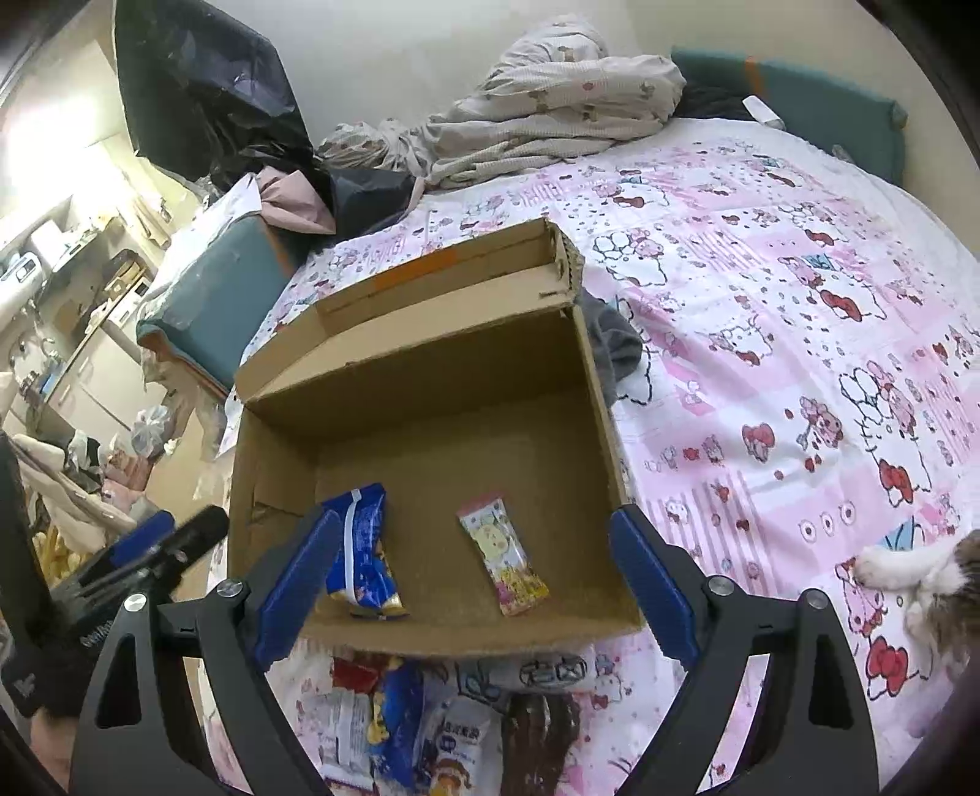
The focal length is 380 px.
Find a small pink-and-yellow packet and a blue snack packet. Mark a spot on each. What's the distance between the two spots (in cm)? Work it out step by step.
Small pink-and-yellow packet: pixel (501, 558), depth ≈ 25.3 cm
Blue snack packet: pixel (364, 550), depth ≈ 27.1 cm
Offset in the image plane ≈ 10.5 cm
Depth offset = 27.1 − 25.3 = 1.8 cm
Total distance = √(offset in the image plane² + depth offset²) = √(10.5² + 1.8²) = 10.7 cm
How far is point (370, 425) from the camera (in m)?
0.34
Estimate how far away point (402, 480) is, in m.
0.32
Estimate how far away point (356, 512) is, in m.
0.29
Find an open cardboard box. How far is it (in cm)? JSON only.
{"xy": [429, 349], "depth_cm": 24.2}
